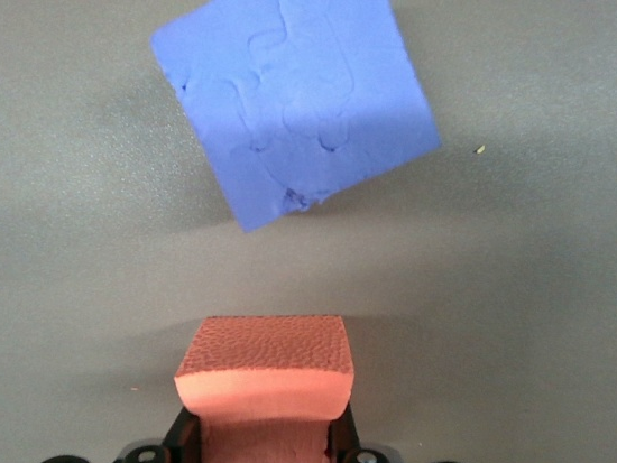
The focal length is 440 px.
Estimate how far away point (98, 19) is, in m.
0.163
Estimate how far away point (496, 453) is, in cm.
20.8
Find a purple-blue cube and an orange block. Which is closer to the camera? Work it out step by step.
Purple-blue cube: pixel (295, 101), depth ≈ 11.2 cm
Orange block: pixel (265, 364), depth ≈ 13.7 cm
Comparison: 11.2 < 13.7
Closer to the camera: purple-blue cube
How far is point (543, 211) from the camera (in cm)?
18.2
